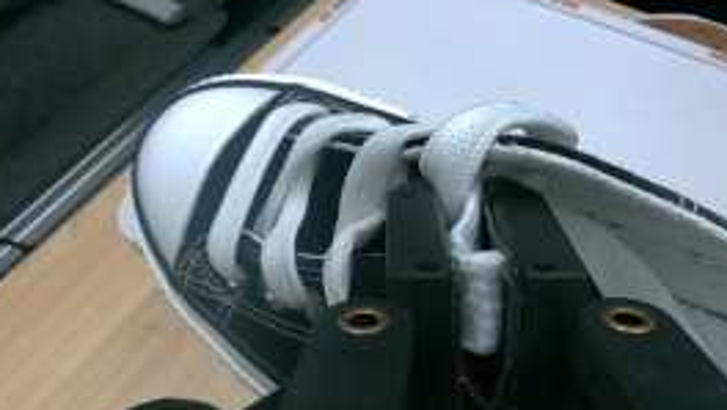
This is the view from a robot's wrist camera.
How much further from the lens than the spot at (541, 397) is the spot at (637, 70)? Approx. 21.3 cm
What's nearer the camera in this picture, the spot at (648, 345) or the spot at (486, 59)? The spot at (648, 345)
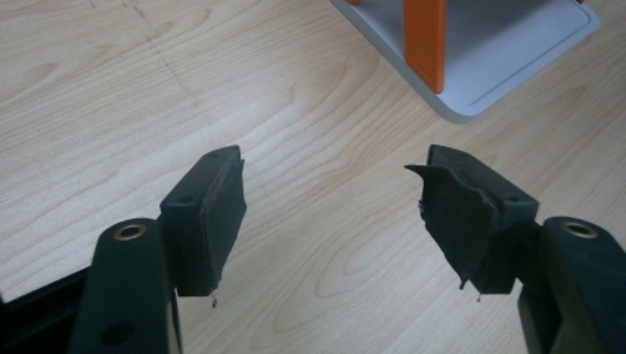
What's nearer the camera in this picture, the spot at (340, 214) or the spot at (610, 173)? The spot at (340, 214)
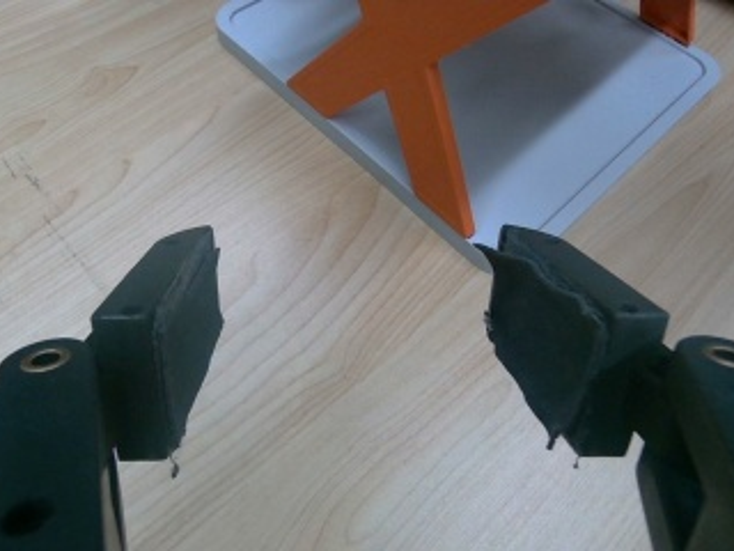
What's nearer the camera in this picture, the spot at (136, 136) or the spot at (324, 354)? The spot at (324, 354)
